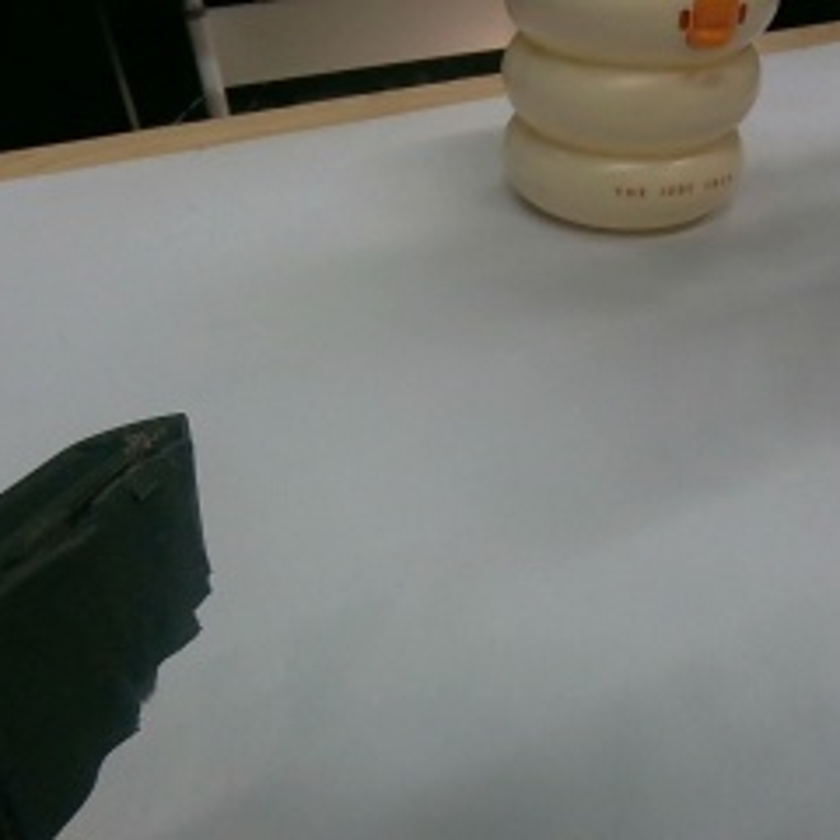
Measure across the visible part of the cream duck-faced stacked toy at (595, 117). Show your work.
Real size ≈ 8.9 cm
Edge pixels: (512, 117), (743, 117)
Size in the image = 743 - 512 = 231 px
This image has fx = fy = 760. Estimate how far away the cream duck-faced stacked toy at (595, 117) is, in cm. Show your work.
Distance = focal length × real size / size in the image = 760 × 8.9 / 231 = 29.3 cm
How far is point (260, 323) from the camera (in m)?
0.263
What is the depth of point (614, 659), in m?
0.168
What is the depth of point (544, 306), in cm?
27.2
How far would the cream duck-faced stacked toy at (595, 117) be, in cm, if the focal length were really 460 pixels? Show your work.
Distance = focal length × real size / size in the image = 460 × 8.9 / 231 = 17.7 cm
